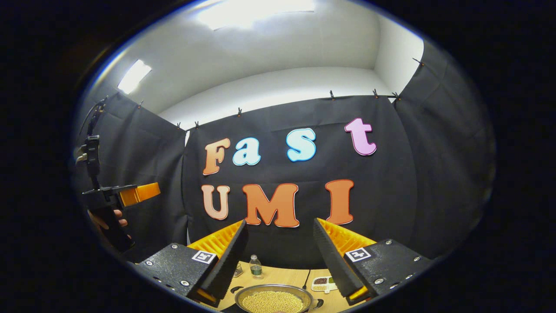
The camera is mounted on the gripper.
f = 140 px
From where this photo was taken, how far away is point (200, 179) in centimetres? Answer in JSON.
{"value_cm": 105.2}
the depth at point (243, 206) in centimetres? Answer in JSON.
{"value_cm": 86.7}
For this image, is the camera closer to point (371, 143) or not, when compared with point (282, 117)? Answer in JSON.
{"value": true}
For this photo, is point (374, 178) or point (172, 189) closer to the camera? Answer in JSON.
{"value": "point (374, 178)"}
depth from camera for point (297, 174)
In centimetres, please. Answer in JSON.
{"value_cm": 83.8}
